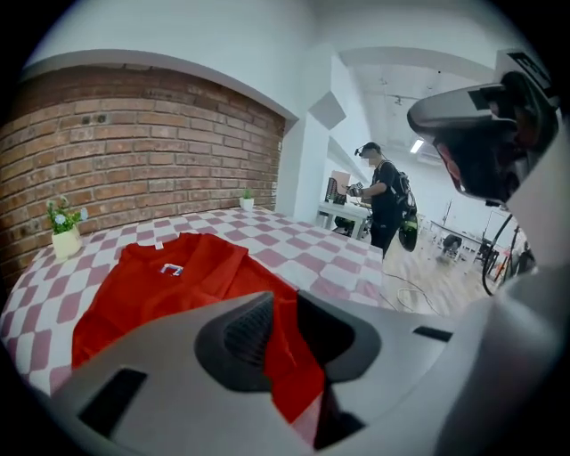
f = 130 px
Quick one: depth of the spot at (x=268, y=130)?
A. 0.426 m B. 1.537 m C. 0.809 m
C
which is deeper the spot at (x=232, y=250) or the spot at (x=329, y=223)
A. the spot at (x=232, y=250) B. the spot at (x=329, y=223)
B
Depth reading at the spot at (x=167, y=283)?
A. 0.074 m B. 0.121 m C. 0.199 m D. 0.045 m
C
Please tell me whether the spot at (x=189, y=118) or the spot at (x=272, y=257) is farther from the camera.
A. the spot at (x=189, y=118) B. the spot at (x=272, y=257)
A
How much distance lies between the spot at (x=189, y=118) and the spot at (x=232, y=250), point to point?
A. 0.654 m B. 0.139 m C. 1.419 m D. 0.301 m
A
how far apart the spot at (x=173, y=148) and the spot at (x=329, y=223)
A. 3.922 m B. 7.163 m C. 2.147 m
C
